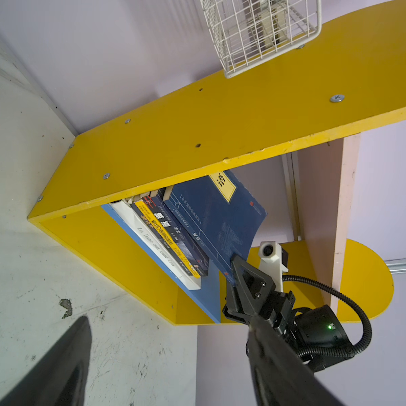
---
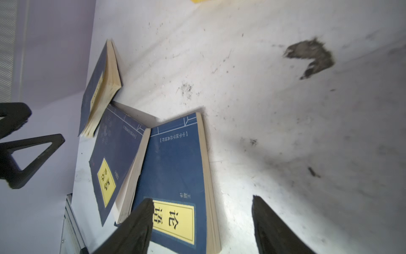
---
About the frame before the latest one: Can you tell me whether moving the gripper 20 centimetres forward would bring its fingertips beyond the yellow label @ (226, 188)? no
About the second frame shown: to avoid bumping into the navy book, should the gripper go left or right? right
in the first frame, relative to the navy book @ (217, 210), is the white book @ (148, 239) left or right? left
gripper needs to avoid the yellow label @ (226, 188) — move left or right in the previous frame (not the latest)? left
